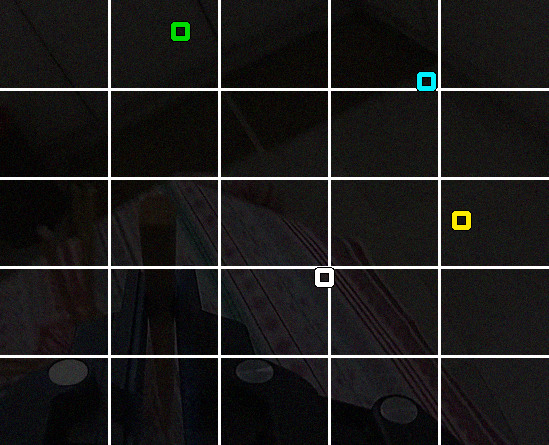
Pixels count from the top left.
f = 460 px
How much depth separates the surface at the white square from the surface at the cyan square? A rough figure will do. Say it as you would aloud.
Fifty-four centimetres
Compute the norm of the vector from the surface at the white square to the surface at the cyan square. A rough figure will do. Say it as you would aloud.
Seventy-two centimetres
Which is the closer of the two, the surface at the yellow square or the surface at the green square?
The surface at the yellow square
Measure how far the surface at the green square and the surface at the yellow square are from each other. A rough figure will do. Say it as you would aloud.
Eighty-three centimetres
